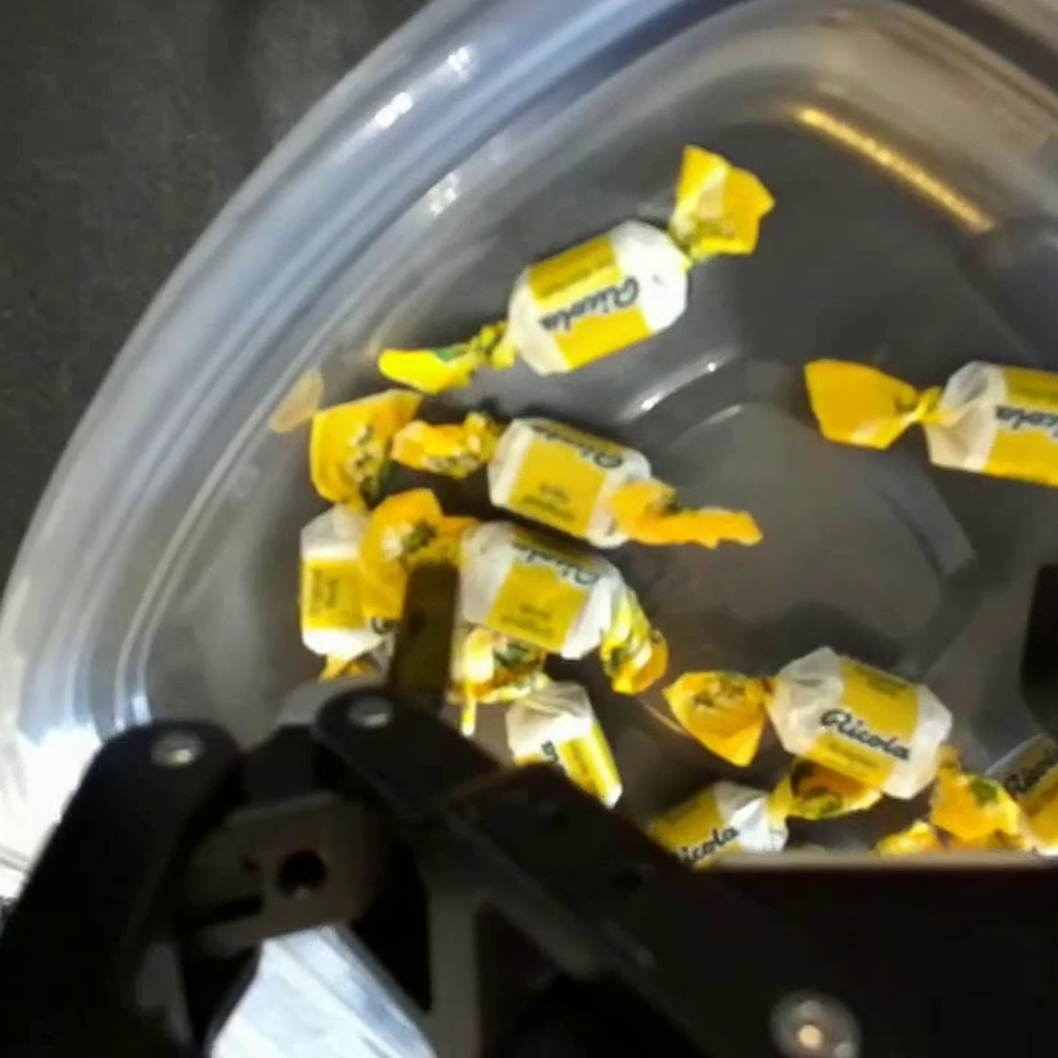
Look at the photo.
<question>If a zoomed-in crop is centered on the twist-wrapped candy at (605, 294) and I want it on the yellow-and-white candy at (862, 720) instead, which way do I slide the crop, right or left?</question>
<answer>right</answer>
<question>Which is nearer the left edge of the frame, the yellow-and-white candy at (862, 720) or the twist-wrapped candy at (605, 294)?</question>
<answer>the twist-wrapped candy</answer>
